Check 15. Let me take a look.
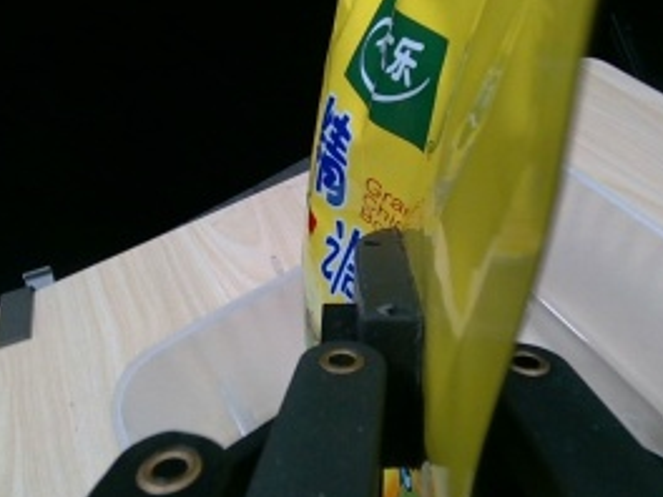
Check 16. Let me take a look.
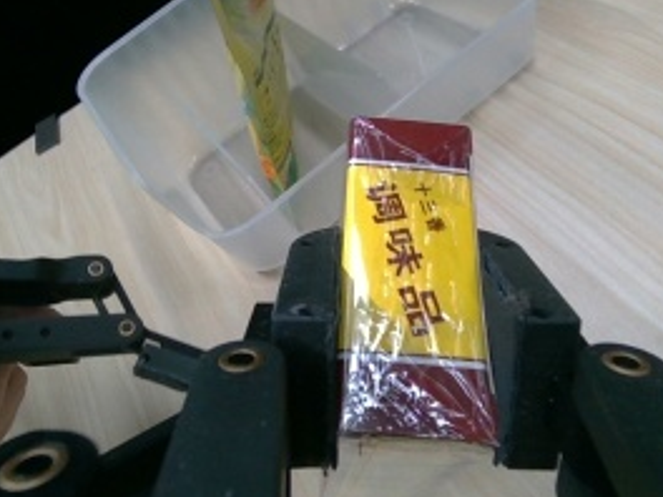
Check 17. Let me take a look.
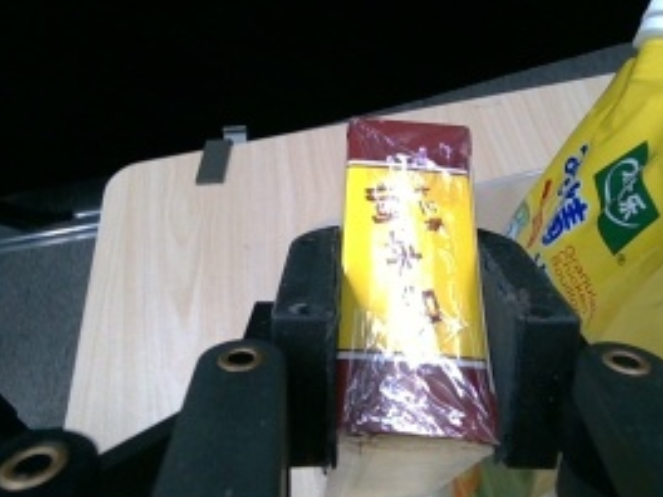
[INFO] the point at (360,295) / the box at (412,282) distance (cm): 0.9
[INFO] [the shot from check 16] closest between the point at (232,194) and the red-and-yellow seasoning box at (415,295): red-and-yellow seasoning box at (415,295)
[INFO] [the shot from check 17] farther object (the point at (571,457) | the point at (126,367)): point at (126,367)
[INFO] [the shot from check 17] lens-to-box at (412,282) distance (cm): 8.5
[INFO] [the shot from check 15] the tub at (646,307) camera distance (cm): 26.1
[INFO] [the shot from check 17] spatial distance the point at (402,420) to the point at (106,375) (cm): 30.1
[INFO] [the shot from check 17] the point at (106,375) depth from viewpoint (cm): 33.2
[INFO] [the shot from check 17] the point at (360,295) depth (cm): 8.4
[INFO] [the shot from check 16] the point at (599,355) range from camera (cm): 6.8
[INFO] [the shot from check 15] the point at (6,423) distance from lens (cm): 31.8
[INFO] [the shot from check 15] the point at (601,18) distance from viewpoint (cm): 122.9
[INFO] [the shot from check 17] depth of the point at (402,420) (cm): 7.4
